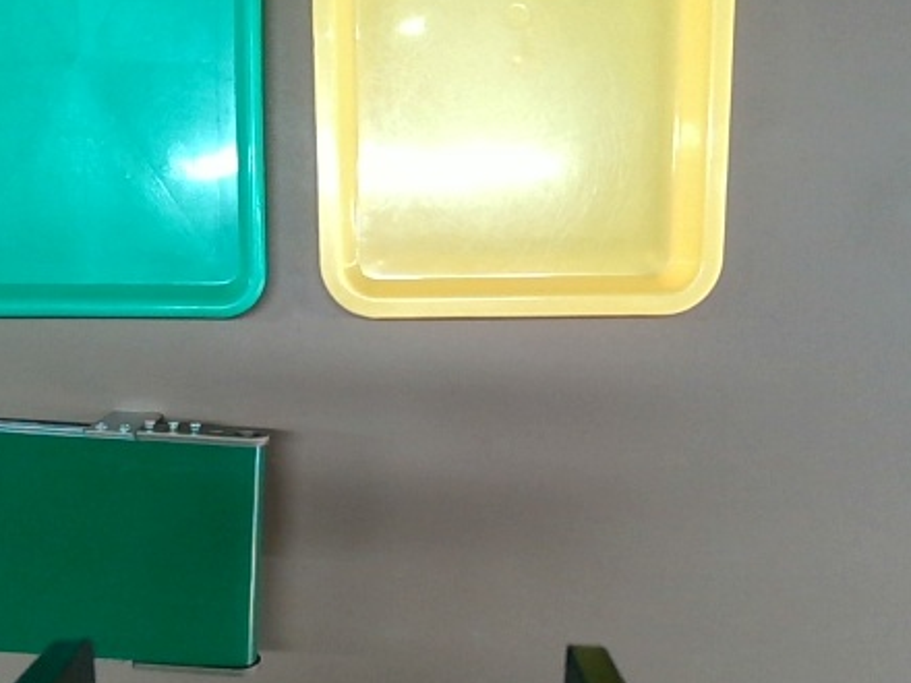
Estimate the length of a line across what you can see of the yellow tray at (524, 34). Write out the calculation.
Physical span ≈ 26.5 cm
Edges: (317, 95), (729, 95)
Apparent span = 729 − 317 = 412 px
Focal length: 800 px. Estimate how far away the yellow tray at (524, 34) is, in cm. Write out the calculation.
Depth = focal length × physical span ÷ apparent span = 800 × 26.5 ÷ 412 = 51.5 cm
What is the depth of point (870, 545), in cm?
57.8
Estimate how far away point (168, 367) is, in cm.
56.3
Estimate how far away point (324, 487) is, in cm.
57.4
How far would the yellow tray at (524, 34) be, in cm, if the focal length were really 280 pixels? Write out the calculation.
Depth = focal length × physical span ÷ apparent span = 280 × 26.5 ÷ 412 = 18.0 cm
